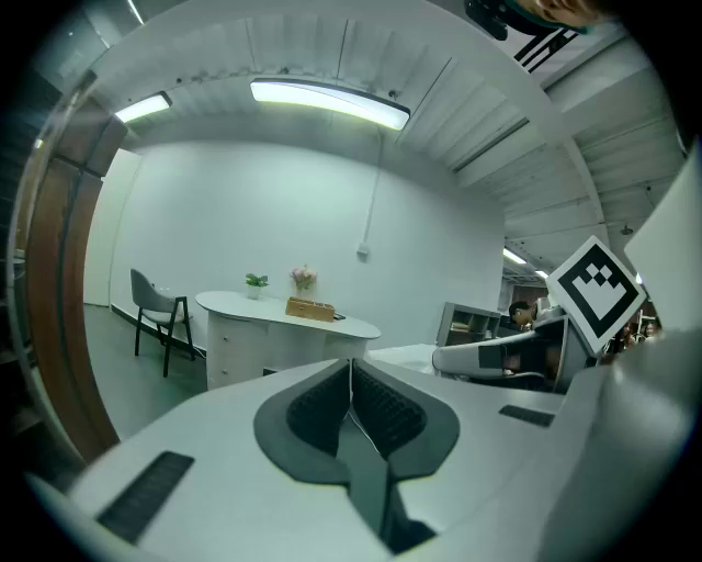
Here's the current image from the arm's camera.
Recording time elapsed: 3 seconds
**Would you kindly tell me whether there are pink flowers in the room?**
Yes, there are.

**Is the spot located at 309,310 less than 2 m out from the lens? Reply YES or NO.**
YES

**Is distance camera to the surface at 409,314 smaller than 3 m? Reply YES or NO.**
YES

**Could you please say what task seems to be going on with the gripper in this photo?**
No clear task; it isn't visibly handling anything.

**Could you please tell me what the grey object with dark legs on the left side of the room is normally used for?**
It is a chair, normally used for sitting on.

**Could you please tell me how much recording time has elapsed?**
3 seconds

